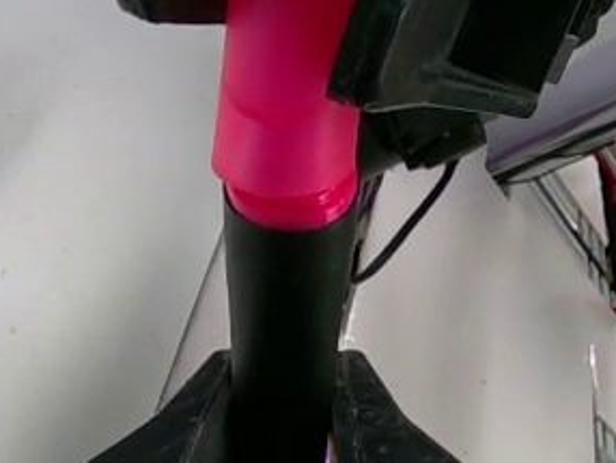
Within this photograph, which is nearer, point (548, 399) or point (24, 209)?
point (24, 209)

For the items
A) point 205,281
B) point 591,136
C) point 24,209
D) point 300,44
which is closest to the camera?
point 300,44

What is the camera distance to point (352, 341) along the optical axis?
55.0 centimetres

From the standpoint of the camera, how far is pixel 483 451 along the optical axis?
63.8 cm

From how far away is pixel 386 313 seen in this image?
1.974ft

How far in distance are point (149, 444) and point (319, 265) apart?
0.100ft

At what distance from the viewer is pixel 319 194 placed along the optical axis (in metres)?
0.102

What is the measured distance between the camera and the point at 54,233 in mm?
383

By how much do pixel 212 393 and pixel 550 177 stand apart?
1.005 meters

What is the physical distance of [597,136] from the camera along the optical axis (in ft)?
2.777

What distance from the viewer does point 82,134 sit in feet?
1.393

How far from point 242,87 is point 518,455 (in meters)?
0.648

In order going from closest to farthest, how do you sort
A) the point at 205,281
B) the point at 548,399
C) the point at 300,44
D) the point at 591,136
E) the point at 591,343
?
the point at 300,44 < the point at 205,281 < the point at 548,399 < the point at 591,136 < the point at 591,343

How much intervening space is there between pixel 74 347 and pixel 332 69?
0.299 meters

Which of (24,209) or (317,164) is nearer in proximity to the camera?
(317,164)

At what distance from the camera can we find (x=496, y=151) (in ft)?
2.940

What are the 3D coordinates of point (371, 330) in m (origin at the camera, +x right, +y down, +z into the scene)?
(0.044, 0.068, 0.575)

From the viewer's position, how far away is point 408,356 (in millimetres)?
601

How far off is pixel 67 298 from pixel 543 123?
2.027ft

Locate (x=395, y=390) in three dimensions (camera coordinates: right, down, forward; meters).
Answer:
(0.059, 0.109, 0.568)

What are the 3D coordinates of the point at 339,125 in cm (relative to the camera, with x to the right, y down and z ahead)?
(0.4, -1.2, 10.1)

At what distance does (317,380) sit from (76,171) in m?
0.317

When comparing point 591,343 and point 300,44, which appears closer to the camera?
point 300,44
